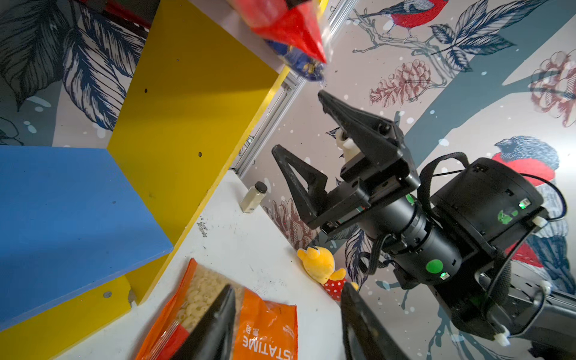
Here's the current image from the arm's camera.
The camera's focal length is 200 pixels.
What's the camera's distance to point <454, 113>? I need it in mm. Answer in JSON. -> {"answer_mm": 546}
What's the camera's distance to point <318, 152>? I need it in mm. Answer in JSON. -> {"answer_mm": 744}
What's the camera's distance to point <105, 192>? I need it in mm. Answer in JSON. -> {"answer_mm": 274}
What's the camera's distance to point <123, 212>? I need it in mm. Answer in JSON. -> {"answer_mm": 270}
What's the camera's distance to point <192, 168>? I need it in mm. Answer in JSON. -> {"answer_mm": 255}
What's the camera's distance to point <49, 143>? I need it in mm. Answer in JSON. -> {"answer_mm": 413}
